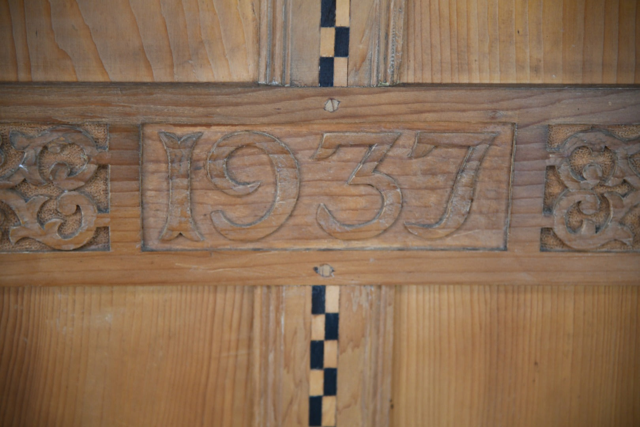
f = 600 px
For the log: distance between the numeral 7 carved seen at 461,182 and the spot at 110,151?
It's about 21.2 centimeters.
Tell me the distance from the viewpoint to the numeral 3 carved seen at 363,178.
36.5 centimeters from the camera.
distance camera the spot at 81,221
36.2 centimeters or so.
